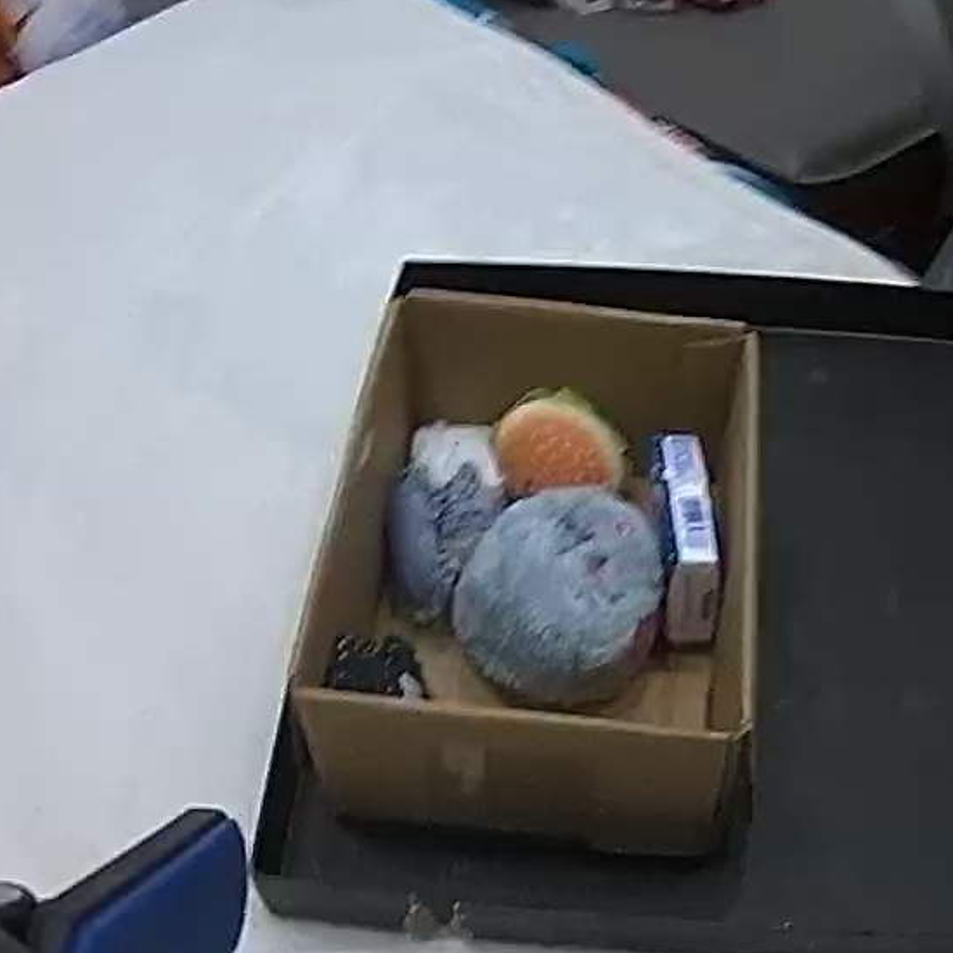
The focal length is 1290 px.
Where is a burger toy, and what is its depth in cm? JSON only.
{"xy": [562, 446], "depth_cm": 54.6}
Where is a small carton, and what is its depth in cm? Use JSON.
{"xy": [687, 532], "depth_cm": 50.3}
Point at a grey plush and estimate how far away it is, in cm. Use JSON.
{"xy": [562, 602], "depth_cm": 47.2}
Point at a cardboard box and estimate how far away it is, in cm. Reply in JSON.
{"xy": [536, 775], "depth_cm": 43.1}
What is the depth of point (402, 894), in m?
0.466
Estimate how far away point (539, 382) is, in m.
0.558
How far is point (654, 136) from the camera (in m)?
0.783
